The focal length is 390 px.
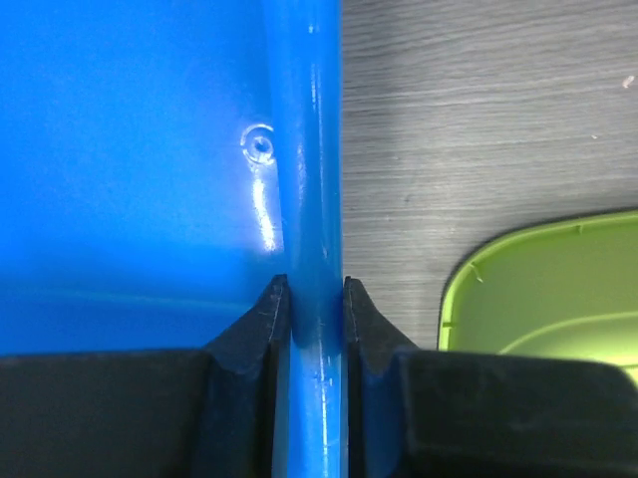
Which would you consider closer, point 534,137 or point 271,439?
point 271,439

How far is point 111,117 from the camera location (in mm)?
241

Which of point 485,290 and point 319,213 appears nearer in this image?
point 319,213

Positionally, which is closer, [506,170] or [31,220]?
[506,170]

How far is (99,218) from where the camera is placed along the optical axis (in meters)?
0.276

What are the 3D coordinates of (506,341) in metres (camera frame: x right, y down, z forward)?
(0.097, 0.052, 0.201)

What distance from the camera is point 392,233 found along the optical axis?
0.818ft

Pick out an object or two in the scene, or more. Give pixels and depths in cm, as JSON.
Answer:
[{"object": "lime-green tub", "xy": [538, 289], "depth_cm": 20.5}]

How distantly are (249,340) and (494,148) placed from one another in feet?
0.611

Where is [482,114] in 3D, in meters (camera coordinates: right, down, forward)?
(0.088, -0.068, 0.208)

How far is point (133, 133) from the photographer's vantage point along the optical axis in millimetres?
244

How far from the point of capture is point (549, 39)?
18.8 cm

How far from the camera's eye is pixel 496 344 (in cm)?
20.6

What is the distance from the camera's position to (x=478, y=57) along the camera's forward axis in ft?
0.645

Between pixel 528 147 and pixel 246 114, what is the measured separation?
159 mm

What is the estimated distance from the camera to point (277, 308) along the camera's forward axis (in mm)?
108

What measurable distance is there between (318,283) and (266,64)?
142 mm

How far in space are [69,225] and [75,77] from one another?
107mm
